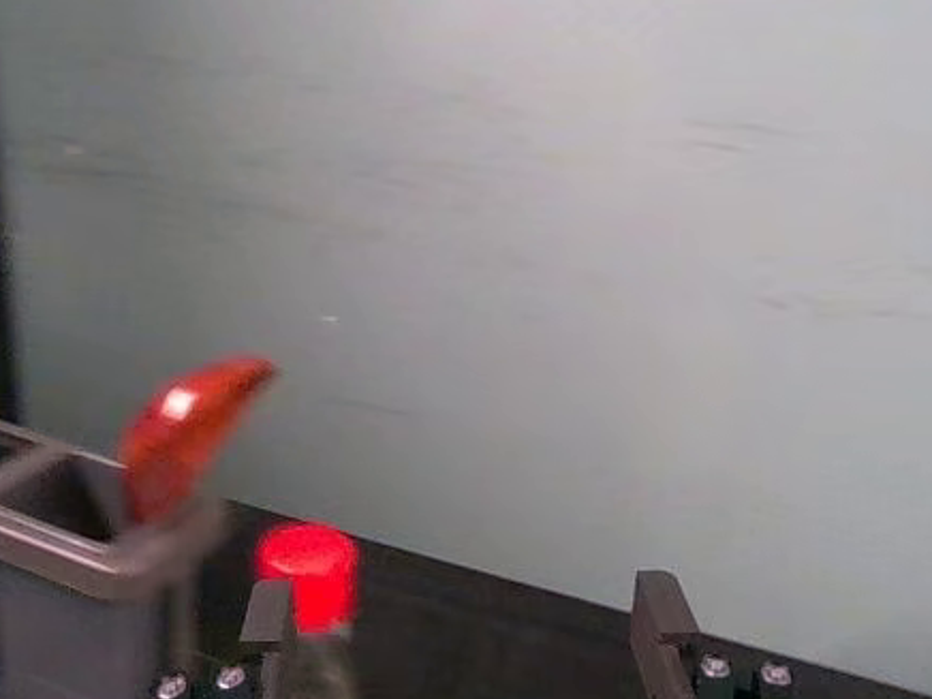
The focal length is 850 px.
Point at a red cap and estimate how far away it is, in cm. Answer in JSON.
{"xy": [311, 556], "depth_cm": 26.5}
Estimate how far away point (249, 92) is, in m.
0.857
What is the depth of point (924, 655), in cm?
76.9
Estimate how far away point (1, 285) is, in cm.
101.0
